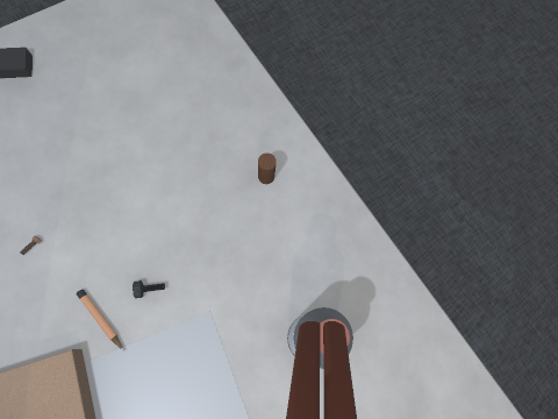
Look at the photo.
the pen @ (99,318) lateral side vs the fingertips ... left
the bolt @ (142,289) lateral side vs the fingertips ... left
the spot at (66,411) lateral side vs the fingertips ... left
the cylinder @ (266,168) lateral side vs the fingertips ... left
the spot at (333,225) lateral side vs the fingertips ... right
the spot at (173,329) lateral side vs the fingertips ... left
